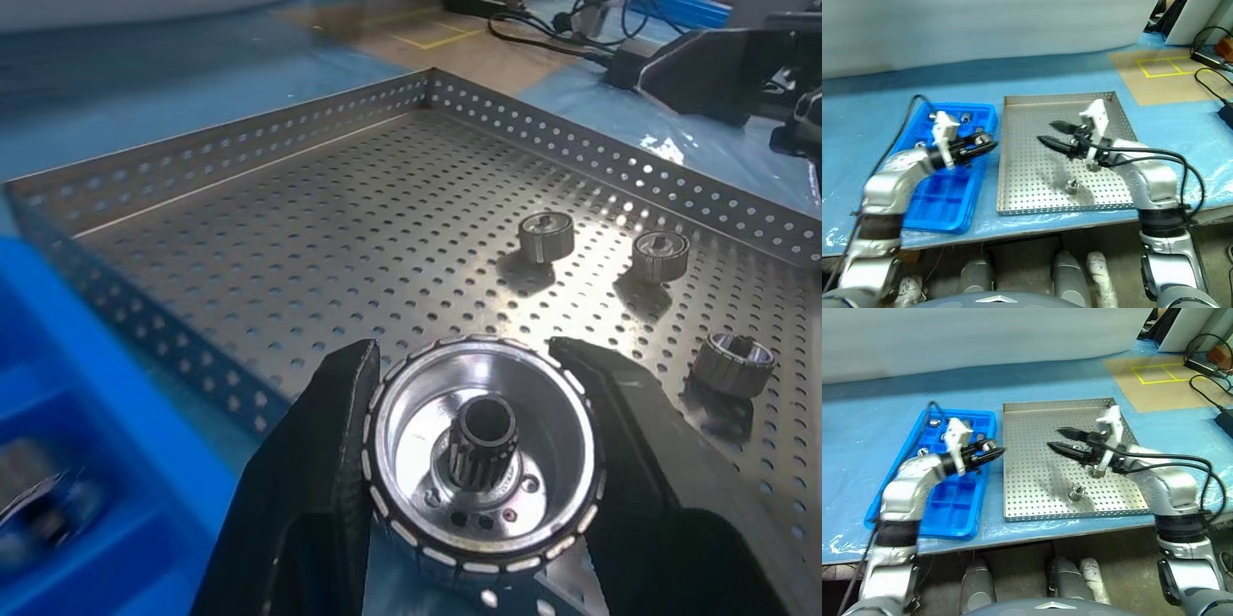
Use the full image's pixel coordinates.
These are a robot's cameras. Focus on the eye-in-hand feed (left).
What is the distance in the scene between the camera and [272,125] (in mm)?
357

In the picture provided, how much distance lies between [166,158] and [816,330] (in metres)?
0.43

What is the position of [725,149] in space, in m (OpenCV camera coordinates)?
(0.367, -0.192, 0.584)

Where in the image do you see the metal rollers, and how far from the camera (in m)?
(484, 475), 0.077 m

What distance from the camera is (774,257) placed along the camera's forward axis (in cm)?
39.6

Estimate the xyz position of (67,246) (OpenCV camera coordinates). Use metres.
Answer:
(-0.155, -0.030, 0.223)

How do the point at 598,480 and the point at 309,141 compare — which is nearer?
the point at 598,480

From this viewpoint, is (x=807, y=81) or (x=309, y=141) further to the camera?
(x=309, y=141)

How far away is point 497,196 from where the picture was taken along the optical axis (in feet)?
1.30

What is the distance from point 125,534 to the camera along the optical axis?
5.27 inches

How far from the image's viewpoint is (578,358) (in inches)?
3.57

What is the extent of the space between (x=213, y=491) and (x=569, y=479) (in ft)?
0.30

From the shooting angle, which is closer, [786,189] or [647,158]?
[647,158]

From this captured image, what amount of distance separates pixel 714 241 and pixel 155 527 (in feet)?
1.40

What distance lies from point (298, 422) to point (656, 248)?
1.041 ft

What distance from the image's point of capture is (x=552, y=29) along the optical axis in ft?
2.91

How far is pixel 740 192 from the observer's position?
402 millimetres

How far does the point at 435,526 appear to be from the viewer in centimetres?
7.3
